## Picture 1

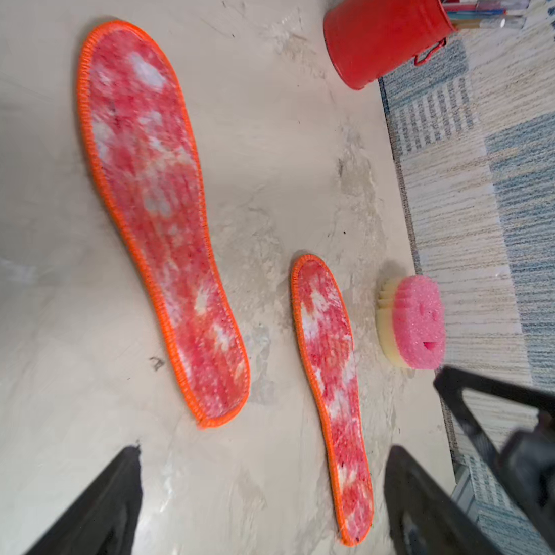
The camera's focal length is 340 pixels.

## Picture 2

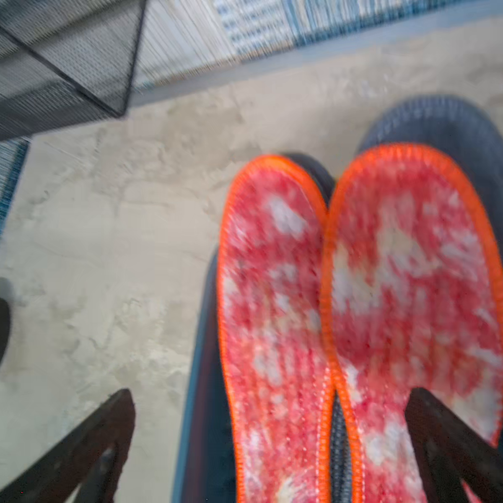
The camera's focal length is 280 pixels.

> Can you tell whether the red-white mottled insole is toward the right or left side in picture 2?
right
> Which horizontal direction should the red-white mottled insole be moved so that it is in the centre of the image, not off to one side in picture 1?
right
